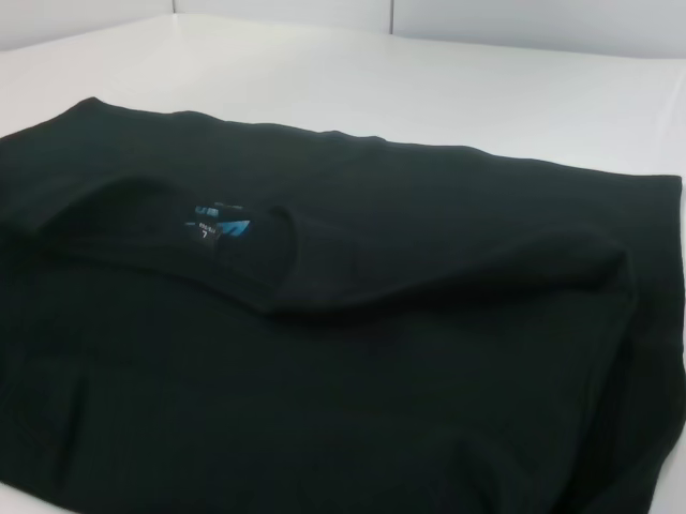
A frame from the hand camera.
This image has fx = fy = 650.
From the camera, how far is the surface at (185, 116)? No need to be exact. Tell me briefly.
I'd estimate 607 mm.
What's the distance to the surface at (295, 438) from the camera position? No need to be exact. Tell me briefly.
244 mm or so.
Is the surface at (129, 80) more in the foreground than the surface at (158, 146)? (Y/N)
N
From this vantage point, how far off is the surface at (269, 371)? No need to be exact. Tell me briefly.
281 mm, roughly.
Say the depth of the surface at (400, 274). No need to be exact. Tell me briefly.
Somewhere near 350 mm.
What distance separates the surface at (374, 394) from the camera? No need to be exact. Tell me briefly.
268 mm, roughly.
